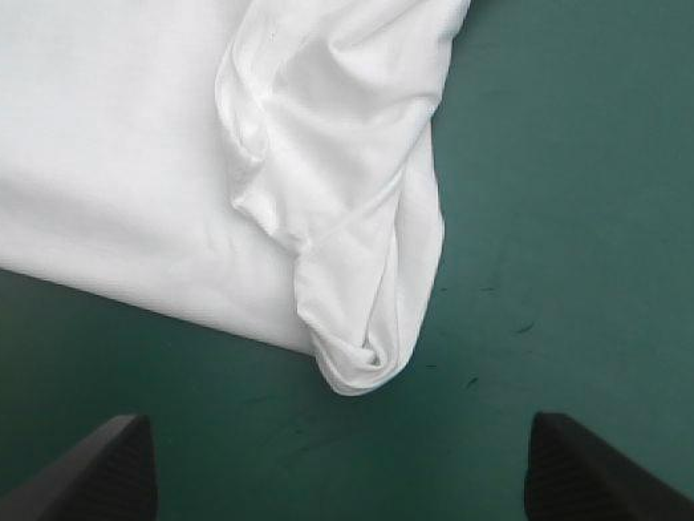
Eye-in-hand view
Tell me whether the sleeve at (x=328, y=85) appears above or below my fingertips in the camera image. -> above
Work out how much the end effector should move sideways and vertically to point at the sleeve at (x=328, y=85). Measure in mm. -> 2 left / 56 up
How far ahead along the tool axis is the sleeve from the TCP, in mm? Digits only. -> 179
